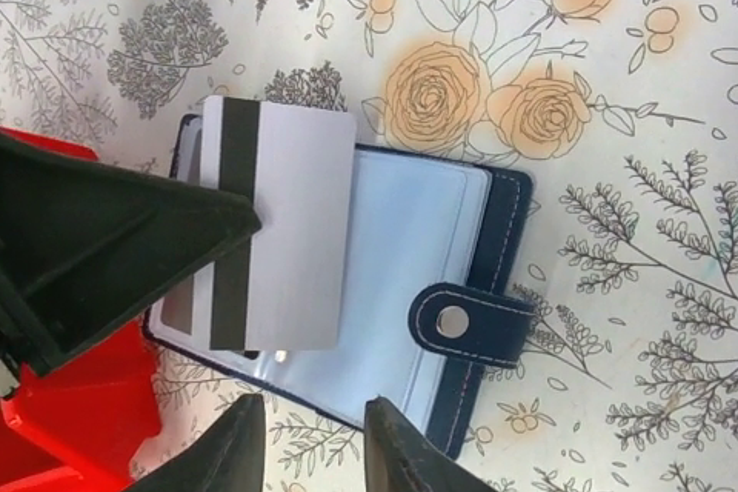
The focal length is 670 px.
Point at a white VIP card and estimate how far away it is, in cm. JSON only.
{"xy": [275, 159], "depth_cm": 22.5}
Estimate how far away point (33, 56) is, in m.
0.358
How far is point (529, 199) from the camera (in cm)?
21.8
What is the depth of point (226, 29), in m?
0.286
